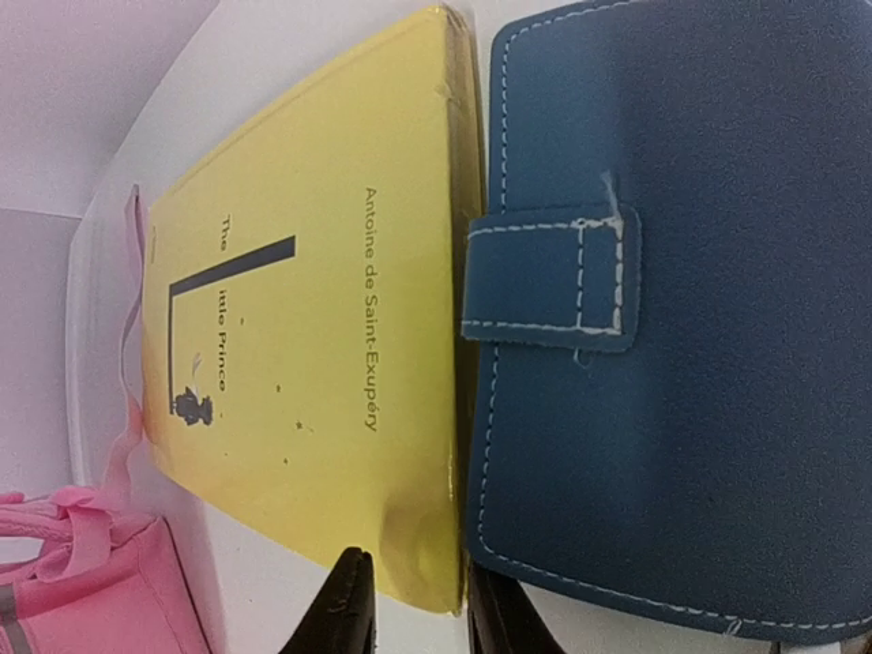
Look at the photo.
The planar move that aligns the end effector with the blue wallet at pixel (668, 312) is three centimetres right and six centimetres up.
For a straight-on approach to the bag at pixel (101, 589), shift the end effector seventeen centimetres left and eleven centimetres down.
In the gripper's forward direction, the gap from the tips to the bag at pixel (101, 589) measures four centimetres.
